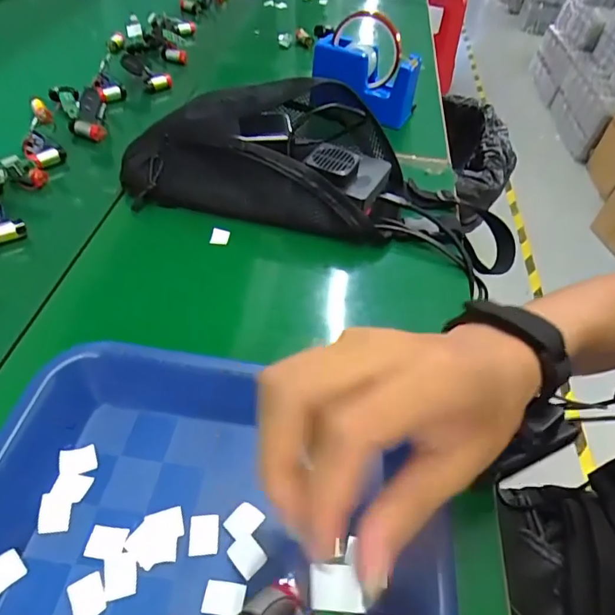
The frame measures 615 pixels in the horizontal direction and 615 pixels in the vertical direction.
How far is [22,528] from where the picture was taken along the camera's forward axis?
10.00 inches

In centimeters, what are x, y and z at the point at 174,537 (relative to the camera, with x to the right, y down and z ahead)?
(-7.4, 12.8, 26.1)

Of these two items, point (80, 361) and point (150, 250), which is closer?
point (80, 361)

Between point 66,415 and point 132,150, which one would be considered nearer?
point 66,415

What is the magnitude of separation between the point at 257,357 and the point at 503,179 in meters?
0.721

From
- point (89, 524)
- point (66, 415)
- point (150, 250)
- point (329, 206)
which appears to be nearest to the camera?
point (89, 524)

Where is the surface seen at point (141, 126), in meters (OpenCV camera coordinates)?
(-0.228, -0.247, 0.643)

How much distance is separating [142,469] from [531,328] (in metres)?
0.236

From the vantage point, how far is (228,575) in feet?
0.823

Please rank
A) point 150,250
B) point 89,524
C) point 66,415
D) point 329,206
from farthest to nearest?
point 150,250
point 329,206
point 66,415
point 89,524

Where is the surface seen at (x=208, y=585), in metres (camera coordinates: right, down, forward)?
(-0.052, 0.146, 0.247)

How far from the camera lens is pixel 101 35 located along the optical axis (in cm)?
73.4

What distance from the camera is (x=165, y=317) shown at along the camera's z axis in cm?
51.0

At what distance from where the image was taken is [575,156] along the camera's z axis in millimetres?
2152

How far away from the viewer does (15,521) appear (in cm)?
25.3

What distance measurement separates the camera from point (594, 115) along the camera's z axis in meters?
2.127

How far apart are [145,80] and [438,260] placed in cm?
46.4

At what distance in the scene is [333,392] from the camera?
163 millimetres

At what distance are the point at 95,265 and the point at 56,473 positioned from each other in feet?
0.868

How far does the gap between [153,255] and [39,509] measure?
0.885ft

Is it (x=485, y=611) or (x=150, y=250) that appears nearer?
(x=485, y=611)

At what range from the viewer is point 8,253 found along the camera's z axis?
418mm

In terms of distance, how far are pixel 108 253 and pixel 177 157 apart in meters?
0.123
